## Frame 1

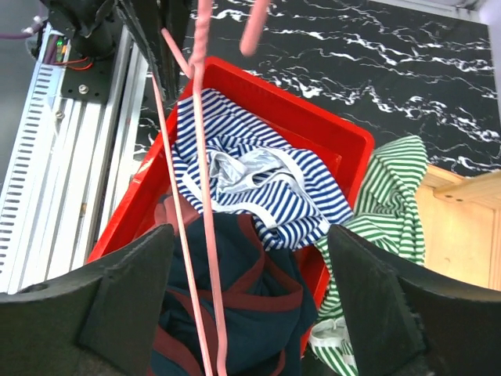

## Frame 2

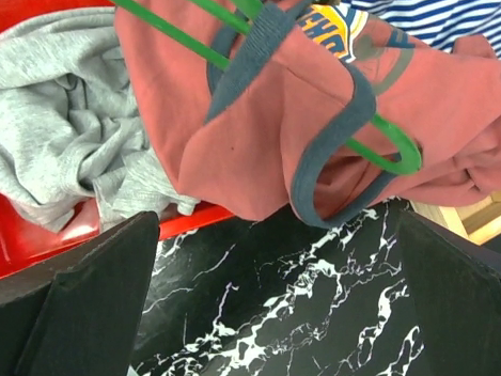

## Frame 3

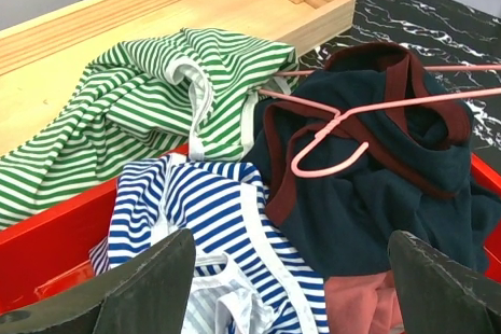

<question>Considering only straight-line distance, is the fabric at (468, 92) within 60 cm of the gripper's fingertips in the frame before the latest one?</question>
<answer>yes</answer>
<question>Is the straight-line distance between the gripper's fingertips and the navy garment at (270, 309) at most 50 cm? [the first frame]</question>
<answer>yes</answer>
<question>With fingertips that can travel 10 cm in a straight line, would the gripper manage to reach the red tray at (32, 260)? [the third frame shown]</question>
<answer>no</answer>
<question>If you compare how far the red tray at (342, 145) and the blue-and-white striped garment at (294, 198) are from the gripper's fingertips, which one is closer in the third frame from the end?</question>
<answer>blue-and-white striped garment</answer>
